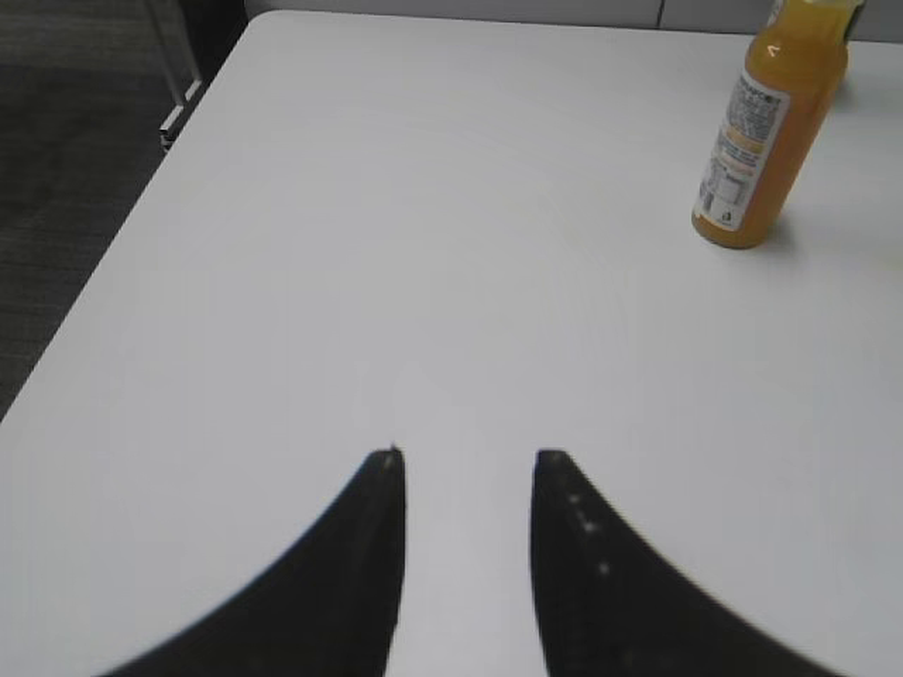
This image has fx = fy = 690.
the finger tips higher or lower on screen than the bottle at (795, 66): lower
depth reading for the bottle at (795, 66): 37.5 centimeters
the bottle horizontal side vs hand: right
